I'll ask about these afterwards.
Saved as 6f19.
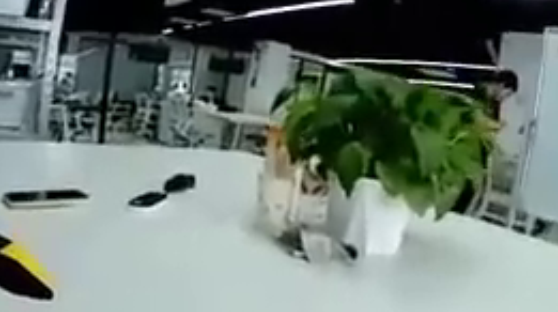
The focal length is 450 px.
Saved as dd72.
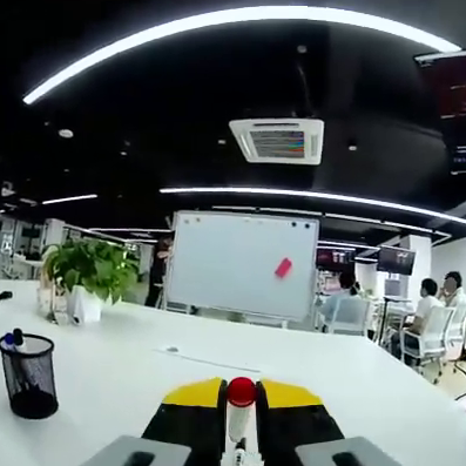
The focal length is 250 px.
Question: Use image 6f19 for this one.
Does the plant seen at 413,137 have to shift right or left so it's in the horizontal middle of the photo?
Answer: Left

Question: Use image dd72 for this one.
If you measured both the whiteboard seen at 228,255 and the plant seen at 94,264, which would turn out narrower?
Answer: The plant

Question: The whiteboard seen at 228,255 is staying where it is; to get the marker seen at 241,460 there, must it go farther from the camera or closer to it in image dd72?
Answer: Farther

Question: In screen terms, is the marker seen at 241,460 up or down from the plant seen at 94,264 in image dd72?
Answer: Down

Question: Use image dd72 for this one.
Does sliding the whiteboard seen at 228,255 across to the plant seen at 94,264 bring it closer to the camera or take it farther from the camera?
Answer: Closer

